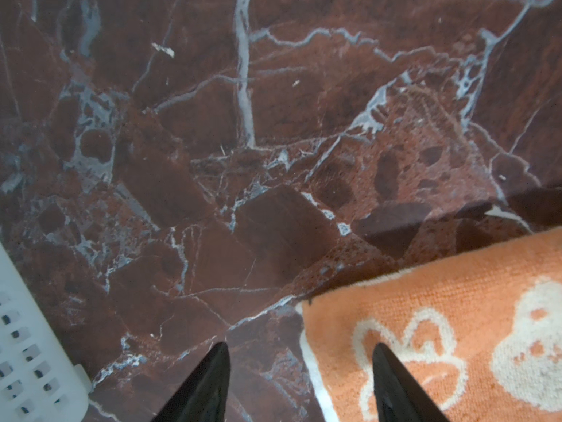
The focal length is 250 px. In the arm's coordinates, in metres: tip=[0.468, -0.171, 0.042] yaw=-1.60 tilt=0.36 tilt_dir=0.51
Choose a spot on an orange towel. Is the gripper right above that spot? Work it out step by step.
Orange towel: pixel (518, 326)
Going straight down, the gripper lands at: (311, 316)
Error right in the image ≈ 0.081 m
Error up in the image ≈ 0.012 m, after correcting for the viewing angle (in raw pixels, the point is below the landing spot)
Image right, in the arm's axes = (cos(yaw), sin(yaw)) = (cos(-1.60), sin(-1.60)) = (-0.029, -1.000)
Image up, in the arm's axes = (-sin(yaw), cos(yaw)) = (1.000, -0.029)
Move = error right × image right + error up × image up = 0.081 × (-0.029, -1.000) + 0.012 × (1.000, -0.029) = (0.010, -0.081) m
Target = tip + move = (0.468, -0.171) + (0.010, -0.081) = (0.478, -0.252) m
Distance to move = √(0.010² + (-0.081)²) = 0.082 m
Lined up (within 0.02 m)? 0.082 ≥ 0.02, so no
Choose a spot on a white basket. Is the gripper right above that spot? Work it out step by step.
White basket: pixel (19, 387)
Going straight down, the gripper lands at: (311, 316)
Error right in the image ≈ -0.143 m
Error up in the image ≈ -0.032 m
Image right, in the arm's axes = (cos(yaw), sin(yaw)) = (cos(-1.60), sin(-1.60)) = (-0.029, -1.000)
Image up, in the arm's axes = (-sin(yaw), cos(yaw)) = (1.000, -0.029)
Move = error right × image right + error up × image up = -0.143 × (-0.029, -1.000) + (-0.032) × (1.000, -0.029) = (-0.028, 0.144) m
Target = tip + move = (0.468, -0.171) + (-0.028, 0.144) = (0.440, -0.027) m
Distance to move = √((-0.028)² + 0.144²) = 0.147 m
Lined up (within 0.02 m)? 0.147 ≥ 0.02, so no
